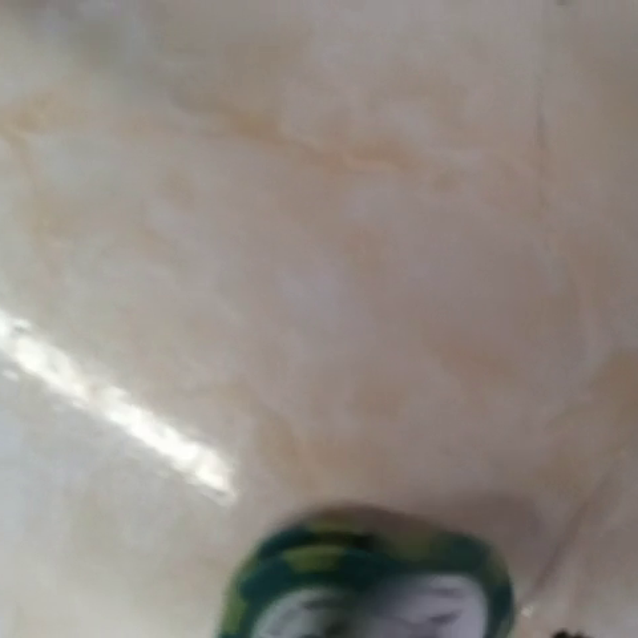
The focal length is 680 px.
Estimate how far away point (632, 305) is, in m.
0.131
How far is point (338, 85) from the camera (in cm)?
12.4
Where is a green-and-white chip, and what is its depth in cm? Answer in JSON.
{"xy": [368, 585], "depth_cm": 11.5}
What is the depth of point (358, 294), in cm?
12.8
